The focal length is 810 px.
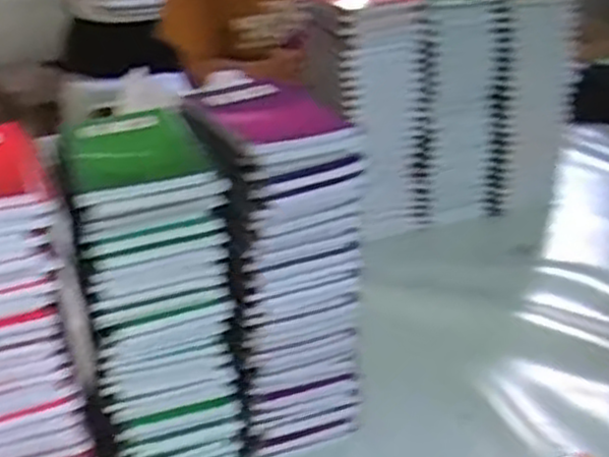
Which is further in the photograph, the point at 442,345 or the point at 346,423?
the point at 442,345

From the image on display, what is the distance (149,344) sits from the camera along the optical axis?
1.871 ft

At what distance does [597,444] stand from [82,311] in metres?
0.454

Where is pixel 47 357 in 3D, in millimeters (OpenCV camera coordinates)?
(-172, 86, 539)

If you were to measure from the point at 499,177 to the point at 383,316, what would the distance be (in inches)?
11.86

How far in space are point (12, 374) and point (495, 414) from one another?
1.381ft

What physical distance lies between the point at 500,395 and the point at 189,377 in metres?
0.306

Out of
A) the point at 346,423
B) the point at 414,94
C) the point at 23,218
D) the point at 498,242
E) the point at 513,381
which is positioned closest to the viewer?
the point at 23,218

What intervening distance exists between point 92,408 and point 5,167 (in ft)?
0.596

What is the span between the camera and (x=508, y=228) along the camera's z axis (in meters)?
1.049

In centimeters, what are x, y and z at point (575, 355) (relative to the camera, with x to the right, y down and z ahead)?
(26.2, 12.3, 78.8)

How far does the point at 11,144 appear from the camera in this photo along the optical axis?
556 millimetres

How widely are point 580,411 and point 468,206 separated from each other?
35.4 centimetres

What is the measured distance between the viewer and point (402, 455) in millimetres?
711

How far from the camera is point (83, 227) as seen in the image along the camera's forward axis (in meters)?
0.515

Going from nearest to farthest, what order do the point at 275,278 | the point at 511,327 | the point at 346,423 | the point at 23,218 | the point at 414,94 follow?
1. the point at 23,218
2. the point at 275,278
3. the point at 346,423
4. the point at 511,327
5. the point at 414,94

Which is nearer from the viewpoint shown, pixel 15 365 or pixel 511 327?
pixel 15 365

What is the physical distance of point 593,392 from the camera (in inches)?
29.45

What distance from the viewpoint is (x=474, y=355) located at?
2.656ft

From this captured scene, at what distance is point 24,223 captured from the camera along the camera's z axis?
0.490m

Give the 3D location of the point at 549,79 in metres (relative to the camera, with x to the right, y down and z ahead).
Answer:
(0.309, -0.187, 1.037)

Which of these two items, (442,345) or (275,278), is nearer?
(275,278)

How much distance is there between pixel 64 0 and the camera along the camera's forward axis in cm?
252.3
